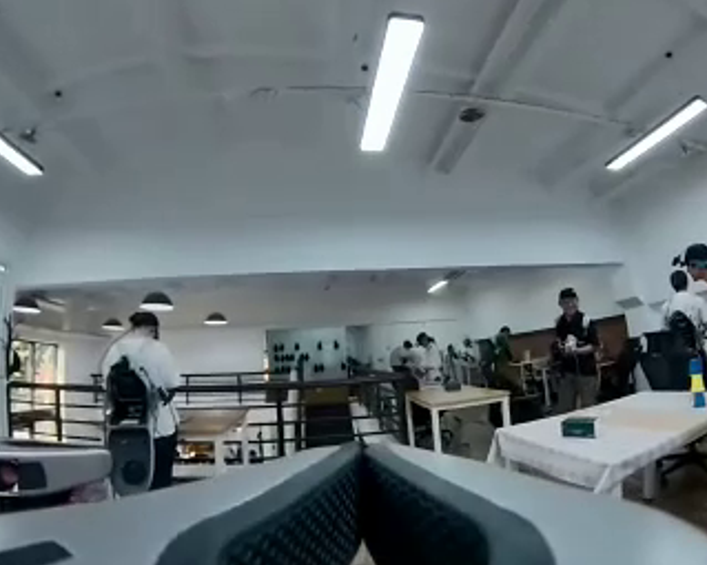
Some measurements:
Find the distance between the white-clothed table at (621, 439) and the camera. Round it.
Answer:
~4 ft.
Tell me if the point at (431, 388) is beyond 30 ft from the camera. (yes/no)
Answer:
No.
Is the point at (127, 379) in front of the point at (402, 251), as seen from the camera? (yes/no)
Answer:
Yes.
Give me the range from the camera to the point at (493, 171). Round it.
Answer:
~15 ft.
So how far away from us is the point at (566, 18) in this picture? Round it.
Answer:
~7 ft.
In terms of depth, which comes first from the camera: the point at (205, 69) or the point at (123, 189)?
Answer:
The point at (205, 69).
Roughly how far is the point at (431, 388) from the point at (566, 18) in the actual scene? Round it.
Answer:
~14 ft.
